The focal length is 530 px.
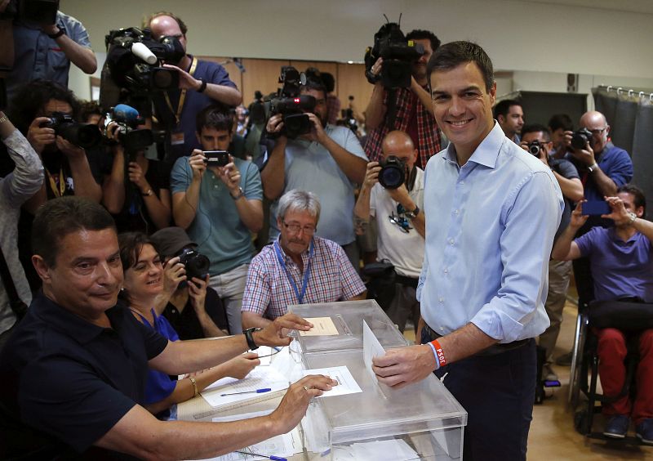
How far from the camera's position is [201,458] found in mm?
1278

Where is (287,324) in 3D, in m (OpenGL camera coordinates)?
(-0.13, -0.31, -1.74)

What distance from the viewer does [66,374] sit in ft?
3.92

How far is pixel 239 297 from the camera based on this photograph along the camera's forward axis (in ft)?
9.60

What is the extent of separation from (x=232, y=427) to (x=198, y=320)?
129cm

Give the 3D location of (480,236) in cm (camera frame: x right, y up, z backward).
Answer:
(41, -2, -141)

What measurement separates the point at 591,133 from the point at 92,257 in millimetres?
3522

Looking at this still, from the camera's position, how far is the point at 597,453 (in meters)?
2.76

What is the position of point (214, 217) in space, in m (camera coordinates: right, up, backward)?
(-0.63, 0.07, -2.95)

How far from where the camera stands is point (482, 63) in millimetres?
1418

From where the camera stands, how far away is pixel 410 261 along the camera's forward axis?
304cm

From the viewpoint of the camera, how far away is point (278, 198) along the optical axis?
314 cm

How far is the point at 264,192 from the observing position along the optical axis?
123 inches

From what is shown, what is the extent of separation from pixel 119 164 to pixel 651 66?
5.78 metres

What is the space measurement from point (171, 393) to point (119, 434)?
61 cm

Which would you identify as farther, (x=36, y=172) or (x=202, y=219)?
(x=202, y=219)

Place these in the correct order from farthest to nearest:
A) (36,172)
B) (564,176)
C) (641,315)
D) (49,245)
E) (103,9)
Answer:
(103,9), (564,176), (641,315), (36,172), (49,245)

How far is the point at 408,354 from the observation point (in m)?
1.26

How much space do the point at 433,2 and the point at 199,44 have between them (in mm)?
2289

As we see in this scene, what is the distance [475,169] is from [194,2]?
394 cm

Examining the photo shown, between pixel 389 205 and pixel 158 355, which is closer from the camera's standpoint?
pixel 158 355

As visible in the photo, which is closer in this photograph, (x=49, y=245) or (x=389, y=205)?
(x=49, y=245)

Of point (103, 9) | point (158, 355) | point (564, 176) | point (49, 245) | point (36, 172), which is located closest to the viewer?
point (49, 245)
